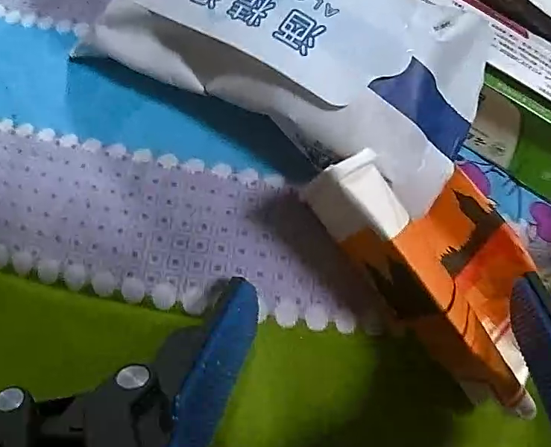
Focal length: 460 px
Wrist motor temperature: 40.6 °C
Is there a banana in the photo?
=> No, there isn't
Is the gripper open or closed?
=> The gripper is open.
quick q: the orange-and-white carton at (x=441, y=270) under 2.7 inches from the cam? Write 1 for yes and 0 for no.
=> 0
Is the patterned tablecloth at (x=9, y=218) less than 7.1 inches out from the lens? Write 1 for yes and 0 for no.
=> 1
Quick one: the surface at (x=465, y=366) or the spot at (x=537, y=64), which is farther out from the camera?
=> The spot at (x=537, y=64).
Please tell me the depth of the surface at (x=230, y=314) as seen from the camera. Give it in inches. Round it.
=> 4 inches.
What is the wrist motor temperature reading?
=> 40.6 °C
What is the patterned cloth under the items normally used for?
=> Covering a table
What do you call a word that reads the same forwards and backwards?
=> A palindrome
